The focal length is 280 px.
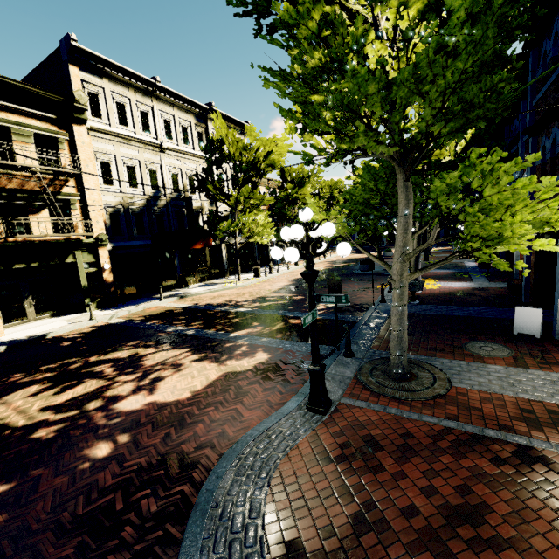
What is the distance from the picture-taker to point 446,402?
5.18m

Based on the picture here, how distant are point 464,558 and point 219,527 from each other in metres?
2.61

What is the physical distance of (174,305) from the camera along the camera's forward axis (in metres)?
16.0

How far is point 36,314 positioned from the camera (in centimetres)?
1416

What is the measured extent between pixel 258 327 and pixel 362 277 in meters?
11.5

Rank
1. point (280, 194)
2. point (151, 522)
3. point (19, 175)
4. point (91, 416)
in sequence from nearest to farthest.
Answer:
1. point (151, 522)
2. point (91, 416)
3. point (19, 175)
4. point (280, 194)

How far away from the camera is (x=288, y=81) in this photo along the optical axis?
17.4 feet

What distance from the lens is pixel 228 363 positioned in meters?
7.81

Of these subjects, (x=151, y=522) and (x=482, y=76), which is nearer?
(x=151, y=522)

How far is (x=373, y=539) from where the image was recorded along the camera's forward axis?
305 centimetres

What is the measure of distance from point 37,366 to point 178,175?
16338 millimetres

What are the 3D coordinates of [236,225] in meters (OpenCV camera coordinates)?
(-2.92, -3.63, 18.89)

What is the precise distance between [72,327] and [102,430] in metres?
9.40

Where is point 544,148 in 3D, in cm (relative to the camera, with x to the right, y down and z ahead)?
(868, -431, 916)

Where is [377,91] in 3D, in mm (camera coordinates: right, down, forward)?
(1501, -2875, 4270)

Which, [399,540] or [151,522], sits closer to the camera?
[399,540]

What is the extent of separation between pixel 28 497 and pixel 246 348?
551 cm

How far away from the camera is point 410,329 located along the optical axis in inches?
349

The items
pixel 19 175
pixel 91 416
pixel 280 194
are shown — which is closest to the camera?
pixel 91 416

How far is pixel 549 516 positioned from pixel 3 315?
1882 centimetres

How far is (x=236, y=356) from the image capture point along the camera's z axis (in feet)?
27.0

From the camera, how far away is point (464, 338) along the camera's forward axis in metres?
7.87

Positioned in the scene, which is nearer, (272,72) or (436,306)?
(272,72)
